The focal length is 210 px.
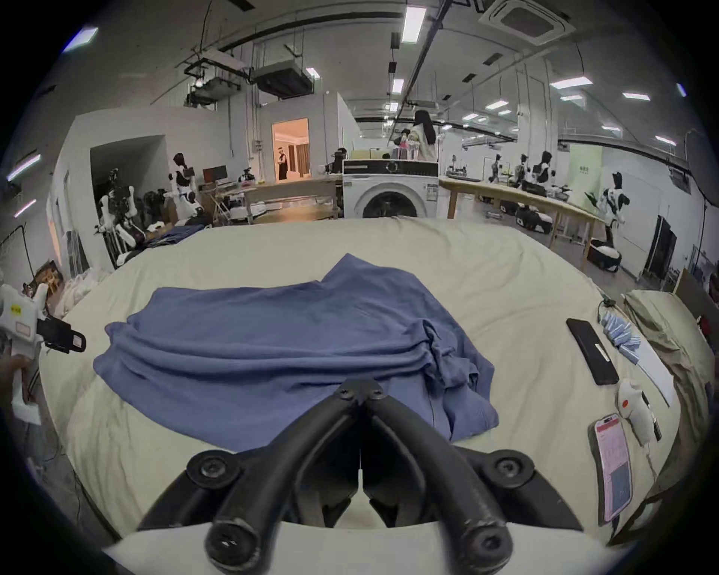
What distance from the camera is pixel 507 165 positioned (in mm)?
4586

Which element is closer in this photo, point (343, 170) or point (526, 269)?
point (526, 269)

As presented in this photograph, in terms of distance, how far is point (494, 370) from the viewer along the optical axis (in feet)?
0.711

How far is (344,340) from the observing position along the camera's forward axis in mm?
286

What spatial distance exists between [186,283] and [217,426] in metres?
0.435

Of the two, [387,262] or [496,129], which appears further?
[496,129]

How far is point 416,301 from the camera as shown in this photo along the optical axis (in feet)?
1.128

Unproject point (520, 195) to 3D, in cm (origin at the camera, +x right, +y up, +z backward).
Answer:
(105.8, 60.4, -104.9)

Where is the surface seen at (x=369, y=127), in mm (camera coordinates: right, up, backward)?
(357, 5858, -6389)

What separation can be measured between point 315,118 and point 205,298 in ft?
20.973

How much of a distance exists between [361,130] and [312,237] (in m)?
8.022

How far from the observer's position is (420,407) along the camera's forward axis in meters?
0.195

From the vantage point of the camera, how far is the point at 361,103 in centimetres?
587.9

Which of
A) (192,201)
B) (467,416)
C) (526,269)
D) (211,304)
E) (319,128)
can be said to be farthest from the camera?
(319,128)

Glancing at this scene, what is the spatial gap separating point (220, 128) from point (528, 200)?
6771 mm

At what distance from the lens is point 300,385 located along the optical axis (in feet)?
0.748

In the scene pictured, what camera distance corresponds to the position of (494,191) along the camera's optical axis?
1.071 metres

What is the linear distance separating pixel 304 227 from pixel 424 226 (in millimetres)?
472

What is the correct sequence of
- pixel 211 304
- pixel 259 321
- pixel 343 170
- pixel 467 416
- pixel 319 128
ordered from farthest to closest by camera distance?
pixel 319 128, pixel 343 170, pixel 211 304, pixel 259 321, pixel 467 416

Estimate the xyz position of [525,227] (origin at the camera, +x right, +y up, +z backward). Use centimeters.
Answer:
(299.8, 109.5, -298.9)

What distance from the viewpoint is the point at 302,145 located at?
18.233 ft

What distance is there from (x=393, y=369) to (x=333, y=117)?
6538 millimetres

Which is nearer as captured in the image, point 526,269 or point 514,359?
point 514,359
